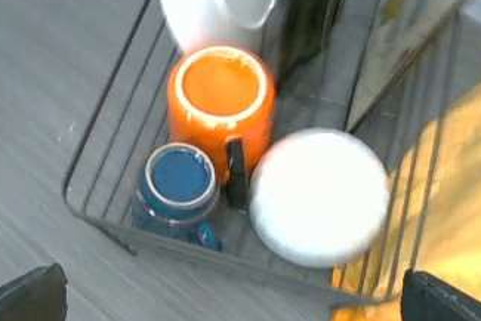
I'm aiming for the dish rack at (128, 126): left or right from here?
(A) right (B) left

B

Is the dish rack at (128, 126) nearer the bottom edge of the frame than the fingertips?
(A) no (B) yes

A

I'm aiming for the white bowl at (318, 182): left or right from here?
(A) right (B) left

A

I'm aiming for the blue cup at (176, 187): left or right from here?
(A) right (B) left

B

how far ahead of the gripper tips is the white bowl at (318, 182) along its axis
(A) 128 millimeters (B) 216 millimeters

B

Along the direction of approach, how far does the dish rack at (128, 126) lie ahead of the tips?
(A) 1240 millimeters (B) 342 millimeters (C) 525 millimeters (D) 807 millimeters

B

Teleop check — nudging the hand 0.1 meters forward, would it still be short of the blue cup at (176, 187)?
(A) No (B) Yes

B

